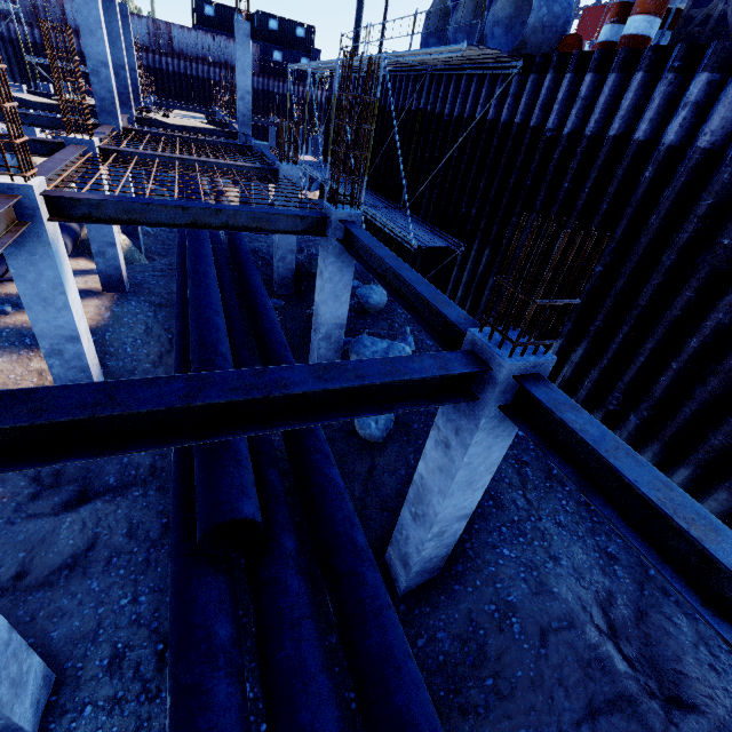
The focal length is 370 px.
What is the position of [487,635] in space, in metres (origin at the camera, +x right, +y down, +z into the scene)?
(1.64, 3.63, 4.93)

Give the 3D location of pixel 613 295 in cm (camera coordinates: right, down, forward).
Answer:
(448, -127, 662)

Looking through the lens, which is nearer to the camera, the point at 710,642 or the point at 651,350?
the point at 710,642

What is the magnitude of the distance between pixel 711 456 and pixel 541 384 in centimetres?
451

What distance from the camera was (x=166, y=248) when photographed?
674 inches

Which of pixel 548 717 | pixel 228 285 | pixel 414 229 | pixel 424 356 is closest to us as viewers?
pixel 424 356

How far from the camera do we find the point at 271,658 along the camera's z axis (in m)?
3.56

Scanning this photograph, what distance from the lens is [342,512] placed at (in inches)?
192

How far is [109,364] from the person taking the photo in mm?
8859

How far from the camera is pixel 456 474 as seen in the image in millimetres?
4004

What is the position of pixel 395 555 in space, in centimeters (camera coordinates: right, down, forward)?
(45, 292, 564)

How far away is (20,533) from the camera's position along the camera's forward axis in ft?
19.0

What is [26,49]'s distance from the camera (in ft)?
97.4

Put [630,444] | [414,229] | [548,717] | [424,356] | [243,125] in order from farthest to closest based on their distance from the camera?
[243,125] > [414,229] > [630,444] > [548,717] > [424,356]

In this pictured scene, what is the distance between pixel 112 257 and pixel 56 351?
16.4ft

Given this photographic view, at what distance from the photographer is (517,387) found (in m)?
3.45

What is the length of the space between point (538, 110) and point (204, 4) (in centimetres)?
4715

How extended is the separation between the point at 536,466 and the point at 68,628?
776 centimetres

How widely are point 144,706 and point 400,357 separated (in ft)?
17.3

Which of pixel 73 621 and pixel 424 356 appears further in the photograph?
pixel 73 621

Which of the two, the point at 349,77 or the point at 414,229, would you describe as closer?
the point at 349,77

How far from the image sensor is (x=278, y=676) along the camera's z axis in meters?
3.44

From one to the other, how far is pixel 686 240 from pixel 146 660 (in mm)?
9674
